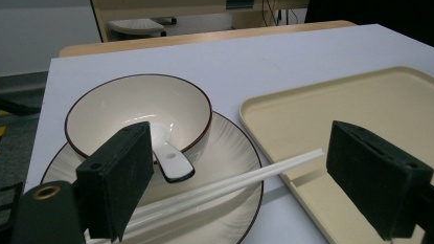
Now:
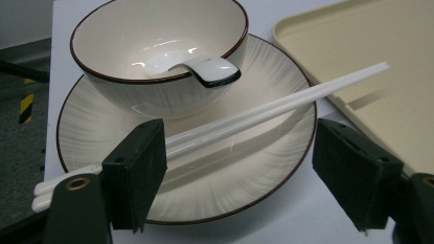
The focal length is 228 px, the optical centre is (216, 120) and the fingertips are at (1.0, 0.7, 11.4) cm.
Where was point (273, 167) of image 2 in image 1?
[223, 237]
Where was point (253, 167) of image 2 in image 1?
[208, 235]
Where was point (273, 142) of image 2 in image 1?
[228, 213]
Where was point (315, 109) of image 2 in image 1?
[262, 187]
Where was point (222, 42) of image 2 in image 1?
[193, 125]
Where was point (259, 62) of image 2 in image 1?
[224, 138]
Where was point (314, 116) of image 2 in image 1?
[260, 194]
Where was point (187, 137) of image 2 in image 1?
[156, 208]
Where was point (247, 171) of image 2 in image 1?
[203, 239]
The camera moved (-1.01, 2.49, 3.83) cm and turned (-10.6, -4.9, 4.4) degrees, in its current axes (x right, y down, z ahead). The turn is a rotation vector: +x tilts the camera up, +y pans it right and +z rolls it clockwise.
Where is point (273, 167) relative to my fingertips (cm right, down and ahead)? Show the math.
Match in image 1: (223, 237)
Lens distortion: small
Corrected for the turn = (223, 237) rotated by (10.6, 4.9, -4.4) degrees = (248, 187)
Shift in x = 248 - 273 = -25 px
Pixels from centre = 248 - 216 = 32 px
Depth = (focal length * move right - pixels from centre * move ahead) / shift = (228 * (-1.01) - 32 * 3.83) / (-25) = (-230.28 - 122.56) / (-25) = -352.84 / (-25) = 14.1 cm
Right of the camera = (x - centre x) * depth / focal length = (273 - 216) * 14.1 / 228 = 3.5 cm
Down from the camera = (y - centre y) * depth / focal length = (167 - 120) * 14.1 / 228 = 2.9 cm
From the fingertips = (right, down, depth) - fingertips = (3.5, 2.9, 14.1) - (1.0, 0.7, 11.4) = (2.5, 2.2, 2.7) cm
Between the fingers? no
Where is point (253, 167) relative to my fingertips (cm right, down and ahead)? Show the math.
Match in image 1: (208, 235)
Lens distortion: small
Corrected for the turn = (208, 235) rotated by (10.6, 4.9, -4.4) degrees = (234, 186)
Shift in x = 234 - 253 = -19 px
Pixels from centre = 234 - 216 = 18 px
Depth = (focal length * move right - pixels from centre * move ahead) / shift = (228 * (-1.01) - 18 * 3.83) / (-19) = (-230.28 - 68.94) / (-19) = -299.22 / (-19) = 15.7 cm
Right of the camera = (x - centre x) * depth / focal length = (253 - 216) * 15.7 / 228 = 2.5 cm
Down from the camera = (y - centre y) * depth / focal length = (167 - 120) * 15.7 / 228 = 3.2 cm
From the fingertips = (right, down, depth) - fingertips = (2.5, 3.2, 15.7) - (1.0, 0.7, 11.4) = (1.5, 2.5, 4.3) cm
Between the fingers? no
